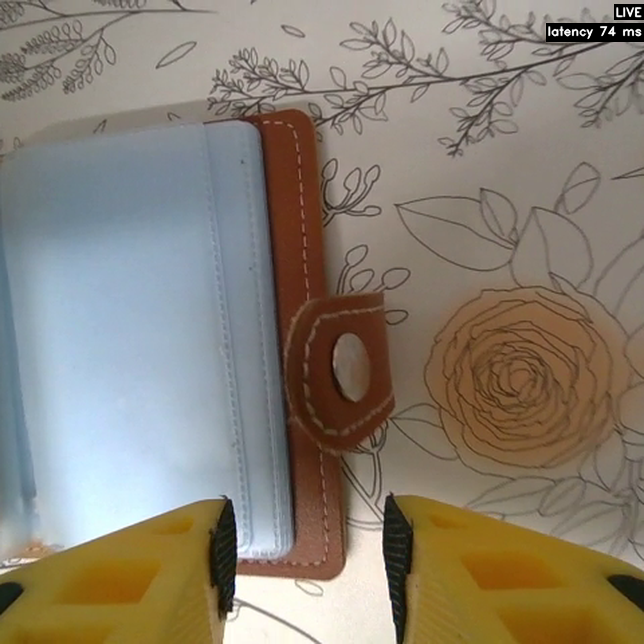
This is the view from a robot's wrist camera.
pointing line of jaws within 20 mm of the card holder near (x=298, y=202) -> no
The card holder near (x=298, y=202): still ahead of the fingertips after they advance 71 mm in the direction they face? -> no
